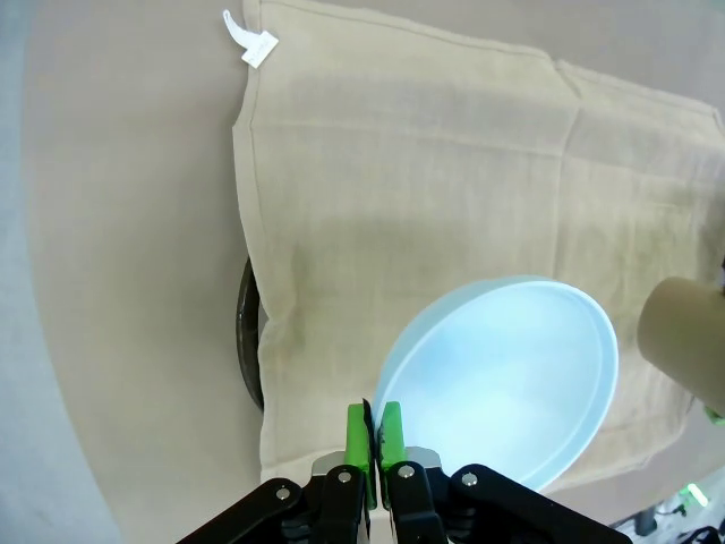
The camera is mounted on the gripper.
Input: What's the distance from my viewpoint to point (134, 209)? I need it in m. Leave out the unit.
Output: 0.221
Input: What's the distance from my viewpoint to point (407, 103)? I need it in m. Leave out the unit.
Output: 0.211
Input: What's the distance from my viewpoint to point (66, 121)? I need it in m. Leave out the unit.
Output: 0.199
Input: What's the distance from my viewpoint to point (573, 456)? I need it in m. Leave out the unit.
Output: 0.160
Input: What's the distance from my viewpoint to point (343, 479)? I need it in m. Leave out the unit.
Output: 0.100
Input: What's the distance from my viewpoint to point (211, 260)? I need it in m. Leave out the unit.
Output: 0.236
